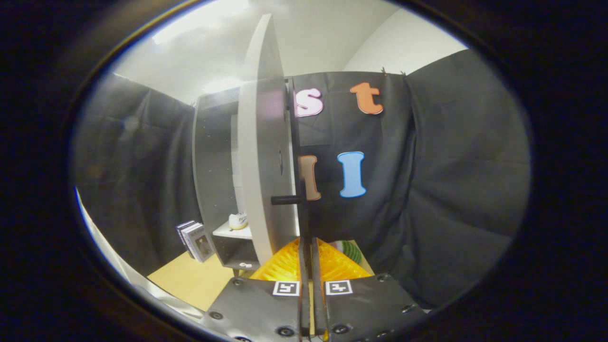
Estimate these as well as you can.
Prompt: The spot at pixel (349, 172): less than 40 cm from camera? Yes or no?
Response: No.

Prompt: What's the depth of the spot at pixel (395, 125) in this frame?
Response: Roughly 80.9 cm.

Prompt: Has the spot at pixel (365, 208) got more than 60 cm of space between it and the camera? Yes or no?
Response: Yes.

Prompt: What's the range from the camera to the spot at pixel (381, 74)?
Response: Roughly 77.6 cm.

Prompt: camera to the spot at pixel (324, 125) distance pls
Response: Roughly 90.0 cm.

